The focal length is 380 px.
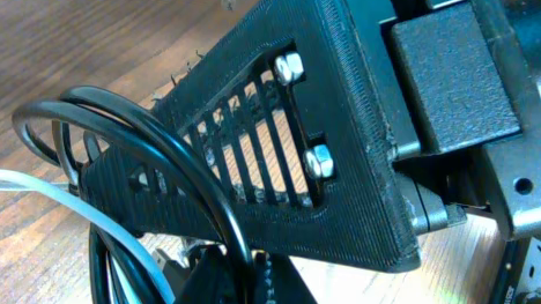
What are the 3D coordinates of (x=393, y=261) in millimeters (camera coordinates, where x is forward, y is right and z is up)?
(76, 24, -21)

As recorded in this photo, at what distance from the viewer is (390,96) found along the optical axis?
7.5 cm

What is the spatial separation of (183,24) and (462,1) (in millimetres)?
293

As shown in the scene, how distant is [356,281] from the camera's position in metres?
0.362

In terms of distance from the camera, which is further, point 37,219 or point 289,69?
point 37,219

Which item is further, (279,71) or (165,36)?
(165,36)

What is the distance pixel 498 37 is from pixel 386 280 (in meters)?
0.348

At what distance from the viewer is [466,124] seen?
0.072 metres

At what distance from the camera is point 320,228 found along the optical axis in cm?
8.6

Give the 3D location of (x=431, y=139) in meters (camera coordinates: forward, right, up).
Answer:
(0.074, 0.031, 0.003)

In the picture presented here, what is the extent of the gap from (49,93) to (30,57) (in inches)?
1.18

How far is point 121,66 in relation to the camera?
0.293 meters

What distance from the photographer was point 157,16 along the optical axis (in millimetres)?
318

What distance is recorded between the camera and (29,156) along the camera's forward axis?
0.248 m

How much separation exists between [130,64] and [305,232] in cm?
25.8

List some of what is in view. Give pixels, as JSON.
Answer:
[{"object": "white cable", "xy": [49, 188]}, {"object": "black cable", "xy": [186, 176]}]

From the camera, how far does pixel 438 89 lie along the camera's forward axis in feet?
0.239
